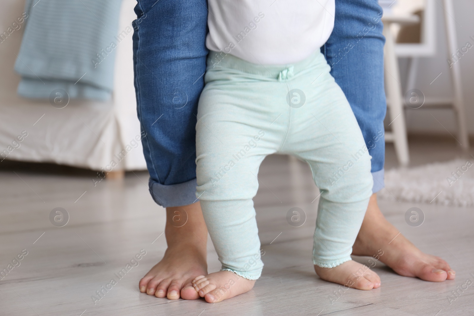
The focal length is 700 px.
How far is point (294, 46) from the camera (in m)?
1.065
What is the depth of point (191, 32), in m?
1.095
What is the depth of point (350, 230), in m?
1.082
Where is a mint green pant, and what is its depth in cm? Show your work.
Pixel: (270, 129)
Opposite edges: (254, 65), (315, 264)
Size in the image = sqrt((315 - 254)**2 + (264 - 65)**2) = 208 px
Actual size ~ 32.0 cm
Distance = focal length * actual size / size in the image = 700 * 32.0 / 208 = 107.7 cm
